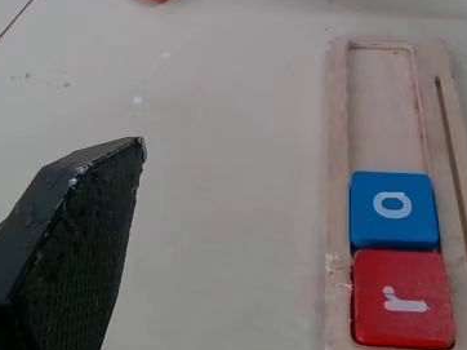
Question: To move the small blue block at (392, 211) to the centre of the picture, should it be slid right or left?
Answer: left

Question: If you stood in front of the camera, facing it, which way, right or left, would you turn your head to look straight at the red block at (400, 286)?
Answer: left

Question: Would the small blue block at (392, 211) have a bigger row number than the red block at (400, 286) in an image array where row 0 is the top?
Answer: no

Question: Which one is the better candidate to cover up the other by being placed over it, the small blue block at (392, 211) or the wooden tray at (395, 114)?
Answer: the wooden tray

